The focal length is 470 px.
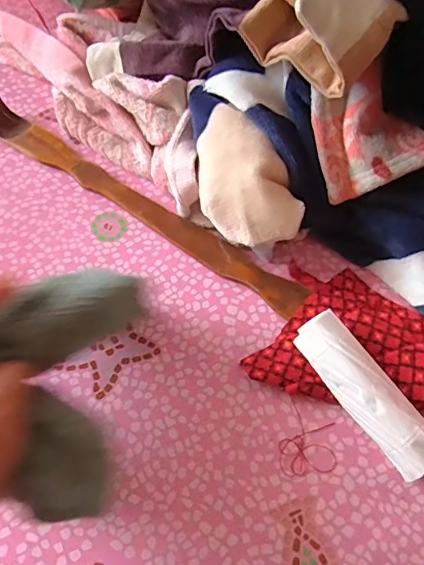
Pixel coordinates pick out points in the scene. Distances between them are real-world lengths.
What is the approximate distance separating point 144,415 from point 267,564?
13.6 cm

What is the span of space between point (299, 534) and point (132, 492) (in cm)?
12.1

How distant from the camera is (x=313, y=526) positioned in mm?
315

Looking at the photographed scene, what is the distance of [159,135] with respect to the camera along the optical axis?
0.44 meters

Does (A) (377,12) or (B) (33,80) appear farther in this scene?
(B) (33,80)

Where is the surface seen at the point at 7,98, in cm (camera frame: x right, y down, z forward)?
(-21.8, -19.5, 52.0)

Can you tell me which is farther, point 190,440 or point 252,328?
point 252,328

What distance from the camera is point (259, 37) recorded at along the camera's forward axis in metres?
0.39

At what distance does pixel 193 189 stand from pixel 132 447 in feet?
0.70

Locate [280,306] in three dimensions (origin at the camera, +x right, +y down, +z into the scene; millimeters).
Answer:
(58, 21, 393)

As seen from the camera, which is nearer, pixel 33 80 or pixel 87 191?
pixel 87 191

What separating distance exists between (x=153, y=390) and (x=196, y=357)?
44 mm

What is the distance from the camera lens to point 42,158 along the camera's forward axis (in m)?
0.47

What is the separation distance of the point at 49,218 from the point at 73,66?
0.16m

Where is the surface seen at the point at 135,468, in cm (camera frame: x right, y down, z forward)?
(-5.6, 13.6, 33.1)

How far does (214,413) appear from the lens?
355mm

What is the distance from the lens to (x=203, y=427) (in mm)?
350

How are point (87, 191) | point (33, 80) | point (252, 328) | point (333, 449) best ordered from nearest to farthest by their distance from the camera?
1. point (333, 449)
2. point (252, 328)
3. point (87, 191)
4. point (33, 80)

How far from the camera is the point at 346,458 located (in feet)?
1.11

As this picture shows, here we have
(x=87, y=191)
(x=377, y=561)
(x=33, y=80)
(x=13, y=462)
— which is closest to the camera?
(x=13, y=462)

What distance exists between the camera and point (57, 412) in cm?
25.7

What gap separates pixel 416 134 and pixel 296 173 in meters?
0.11

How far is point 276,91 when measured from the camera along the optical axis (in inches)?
15.95
